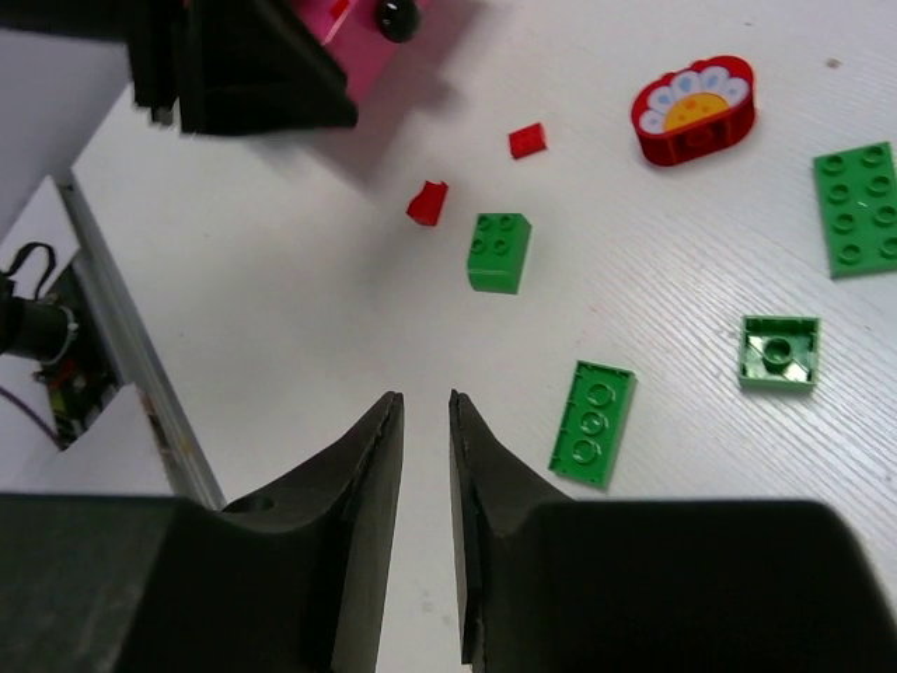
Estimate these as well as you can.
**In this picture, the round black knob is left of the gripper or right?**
Pretty sure it's left.

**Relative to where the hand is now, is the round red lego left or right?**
Right, I think.

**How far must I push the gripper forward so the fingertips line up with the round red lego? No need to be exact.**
20 cm or so.

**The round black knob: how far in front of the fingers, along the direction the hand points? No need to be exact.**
Around 30 cm to go.

